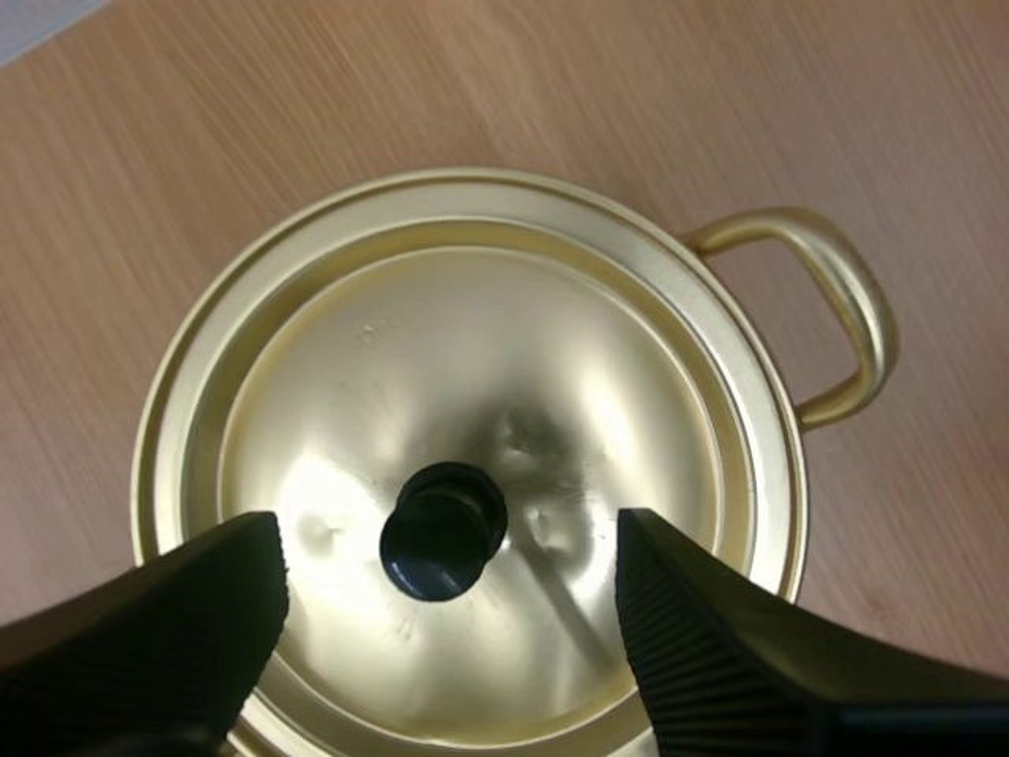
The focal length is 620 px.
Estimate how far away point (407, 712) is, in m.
0.158
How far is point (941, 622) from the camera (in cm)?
21.5
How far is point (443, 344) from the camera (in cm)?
15.4
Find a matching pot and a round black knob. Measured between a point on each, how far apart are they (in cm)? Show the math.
Matching pot: pixel (866, 316), depth ≈ 12.7 cm
Round black knob: pixel (445, 532), depth ≈ 12.5 cm
Offset across the image ≈ 9.8 cm
Depth offset = 12.7 − 12.5 = 0.2 cm
Straight-line distance = √(offset across the image² + depth offset²) = √(9.8² + 0.2²) = 9.8 cm
